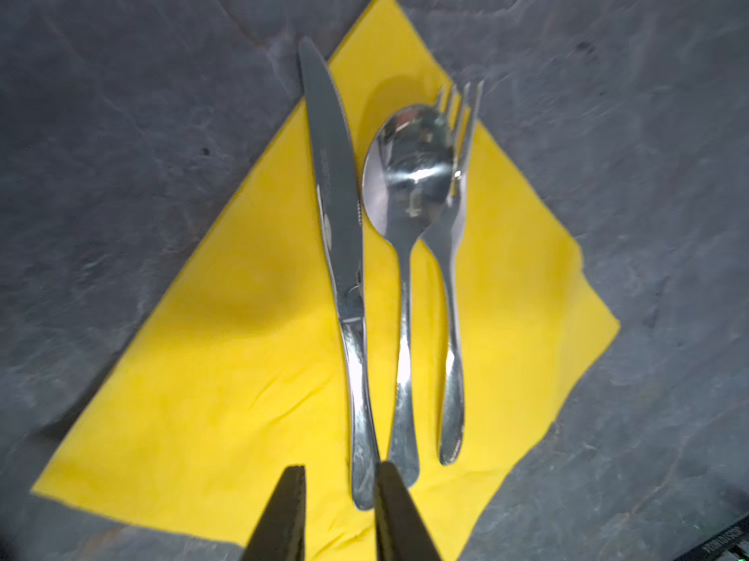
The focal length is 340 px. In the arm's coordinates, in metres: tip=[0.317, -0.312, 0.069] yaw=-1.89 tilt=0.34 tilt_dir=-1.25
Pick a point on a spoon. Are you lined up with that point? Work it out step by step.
Spoon: pixel (409, 165)
Where the gripper would land: (294, 389)
Gap right in the image ≈ 0.038 m
Gap up in the image ≈ 0.083 m
Image right, in the arm's axes = (cos(yaw), sin(yaw)) = (cos(-1.89), sin(-1.89)) = (-0.314, -0.949)
Image up, in the arm's axes = (-sin(yaw), cos(yaw)) = (0.949, -0.314)
Move = gap right × image right + gap up × image up = 0.038 × (-0.314, -0.949) + 0.083 × (0.949, -0.314) = (0.067, -0.062) m
New position = tip + move = (0.317, -0.312) + (0.067, -0.062) = (0.384, -0.374) m
Distance to move = √(0.067² + (-0.062)²) = 0.091 m
Lined up (within 0.02 m)? 0.091 ≥ 0.02, so no
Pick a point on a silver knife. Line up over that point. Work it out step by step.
Silver knife: pixel (332, 152)
Where the gripper would land: (294, 389)
Gap right in the image ≈ 0.015 m
Gap up in the image ≈ 0.088 m
Image right, in the arm's axes = (cos(yaw), sin(yaw)) = (cos(-1.89), sin(-1.89)) = (-0.314, -0.949)
Image up, in the arm's axes = (-sin(yaw), cos(yaw)) = (0.949, -0.314)
Move = gap right × image right + gap up × image up = 0.015 × (-0.314, -0.949) + 0.088 × (0.949, -0.314) = (0.079, -0.042) m
New position = tip + move = (0.317, -0.312) + (0.079, -0.042) = (0.396, -0.354) m
Distance to move = √(0.079² + (-0.042)²) = 0.089 m
Lined up to begin with (within 0.02 m)? 0.089 ≥ 0.02, so no
